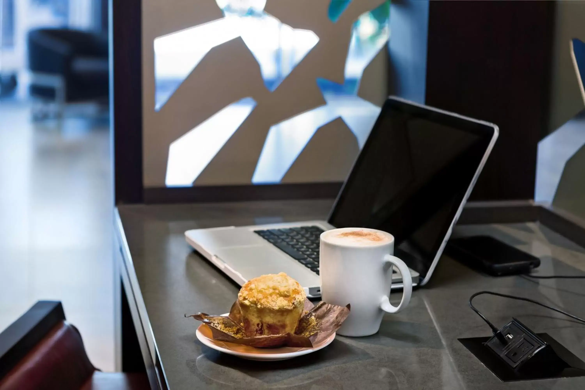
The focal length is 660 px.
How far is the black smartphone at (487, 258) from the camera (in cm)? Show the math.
Opposite edges: (450, 238), (527, 273)
True size across the view ≈ 13.2 cm
Size in the image = √((527 − 450)² + (273 − 238)²) = 85 px
Depth = focal length × true size ÷ size in the image = 660 × 13.2 ÷ 85 = 102.5 cm
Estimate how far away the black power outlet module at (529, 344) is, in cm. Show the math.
Opposite edges: (507, 323), (561, 368)
True size across the view ≈ 7.4 cm
Size in the image = √((561 − 507)² + (368 − 323)²) = 70 px
Depth = focal length × true size ÷ size in the image = 660 × 7.4 ÷ 70 = 69.8 cm
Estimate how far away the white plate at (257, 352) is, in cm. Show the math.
Opposite edges: (195, 335), (328, 344)
True size across the view ≈ 13.6 cm
Size in the image = √((328 − 195)² + (344 − 335)²) = 133 px
Depth = focal length × true size ÷ size in the image = 660 × 13.6 ÷ 133 = 67.5 cm
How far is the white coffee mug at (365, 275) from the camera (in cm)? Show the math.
Opposite edges: (363, 227), (363, 336)
True size across the view ≈ 12.2 cm
Size in the image = 336 − 227 = 109 px
Depth = focal length × true size ÷ size in the image = 660 × 12.2 ÷ 109 = 73.9 cm
